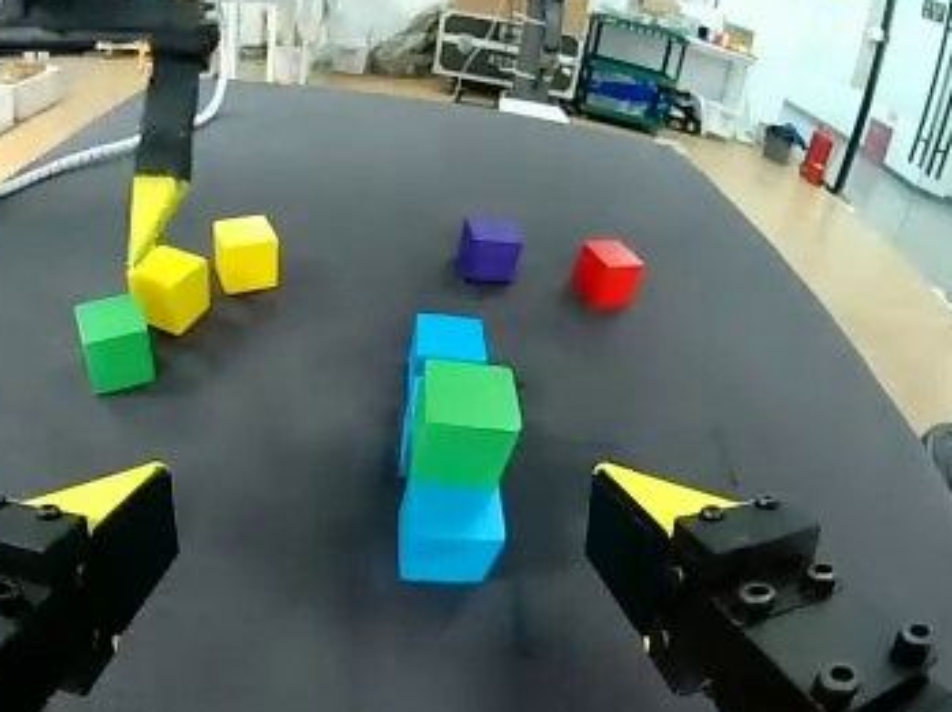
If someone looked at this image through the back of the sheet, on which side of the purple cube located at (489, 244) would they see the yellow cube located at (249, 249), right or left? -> right
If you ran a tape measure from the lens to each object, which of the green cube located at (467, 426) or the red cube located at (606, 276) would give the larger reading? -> the red cube
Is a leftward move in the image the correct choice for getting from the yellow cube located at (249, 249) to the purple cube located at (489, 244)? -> no
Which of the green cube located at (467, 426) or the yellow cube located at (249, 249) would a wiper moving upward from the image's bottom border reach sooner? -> the green cube
